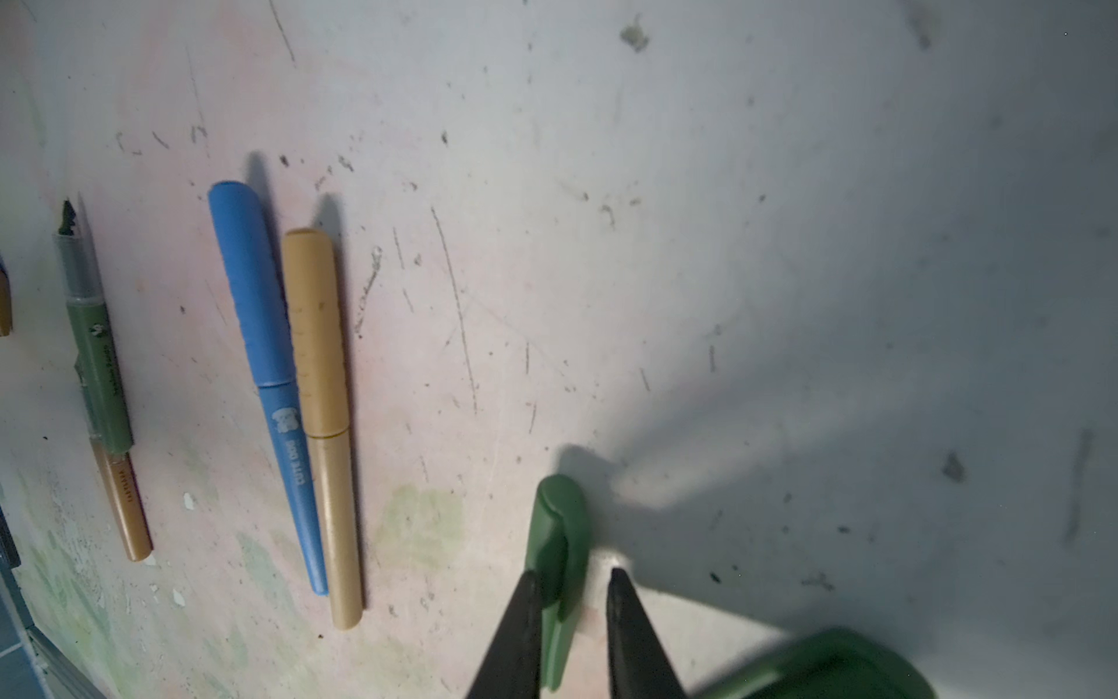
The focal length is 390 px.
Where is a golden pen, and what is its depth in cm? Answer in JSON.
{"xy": [308, 249], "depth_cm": 10.9}
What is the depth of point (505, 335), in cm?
10.0
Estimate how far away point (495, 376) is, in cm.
10.4
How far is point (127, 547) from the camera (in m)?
0.24
